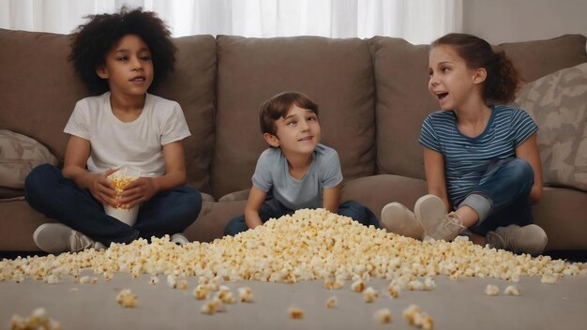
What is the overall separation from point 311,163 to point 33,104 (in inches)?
45.5

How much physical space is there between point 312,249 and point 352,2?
2178 mm

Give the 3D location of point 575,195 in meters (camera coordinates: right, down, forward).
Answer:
(0.95, 0.10, 2.51)

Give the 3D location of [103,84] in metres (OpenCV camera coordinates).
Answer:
(-0.73, -0.31, 2.87)

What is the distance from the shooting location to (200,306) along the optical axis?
132 cm

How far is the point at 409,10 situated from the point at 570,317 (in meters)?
2.78

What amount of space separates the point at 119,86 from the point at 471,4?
6.75ft

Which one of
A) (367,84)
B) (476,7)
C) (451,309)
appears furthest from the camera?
(476,7)

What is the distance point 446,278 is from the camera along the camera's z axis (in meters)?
1.71

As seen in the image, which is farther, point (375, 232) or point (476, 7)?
point (476, 7)

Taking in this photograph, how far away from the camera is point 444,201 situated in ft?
8.35

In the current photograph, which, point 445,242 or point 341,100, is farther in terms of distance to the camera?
point 341,100

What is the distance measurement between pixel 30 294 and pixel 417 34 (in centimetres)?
282

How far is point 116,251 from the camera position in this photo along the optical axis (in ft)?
6.66

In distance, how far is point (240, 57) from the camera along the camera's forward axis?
3100mm

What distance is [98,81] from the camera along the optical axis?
2863mm

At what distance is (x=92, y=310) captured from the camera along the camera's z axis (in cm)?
127

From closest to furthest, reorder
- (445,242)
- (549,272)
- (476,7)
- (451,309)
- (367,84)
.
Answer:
(451,309)
(549,272)
(445,242)
(367,84)
(476,7)

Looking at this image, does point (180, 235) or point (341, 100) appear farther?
point (341, 100)

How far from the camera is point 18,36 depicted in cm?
302

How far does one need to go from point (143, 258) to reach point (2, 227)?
0.87 metres

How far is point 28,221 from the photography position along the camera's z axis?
2.49 meters

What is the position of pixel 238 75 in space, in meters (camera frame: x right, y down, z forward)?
(-0.23, -0.37, 3.07)
